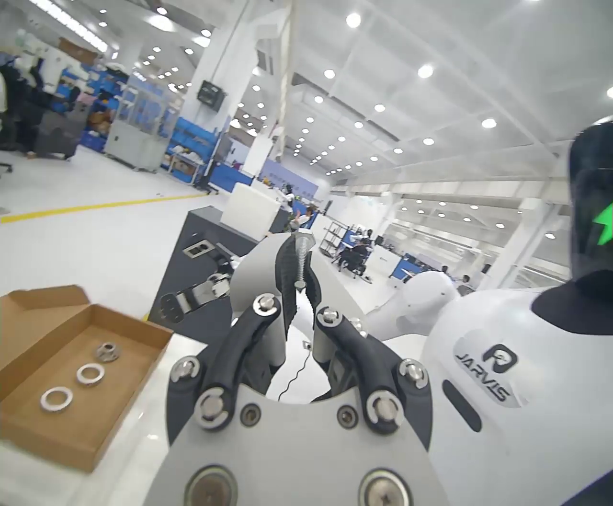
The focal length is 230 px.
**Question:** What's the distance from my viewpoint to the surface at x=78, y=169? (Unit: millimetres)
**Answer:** 3478 millimetres.

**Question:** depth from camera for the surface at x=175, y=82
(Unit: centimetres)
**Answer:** 562.1 centimetres.

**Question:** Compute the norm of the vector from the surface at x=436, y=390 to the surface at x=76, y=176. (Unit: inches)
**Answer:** 188.3 inches.

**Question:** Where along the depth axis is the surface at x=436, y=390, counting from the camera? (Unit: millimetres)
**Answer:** 310 millimetres.

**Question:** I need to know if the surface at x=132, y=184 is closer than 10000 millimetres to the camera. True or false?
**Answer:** True.

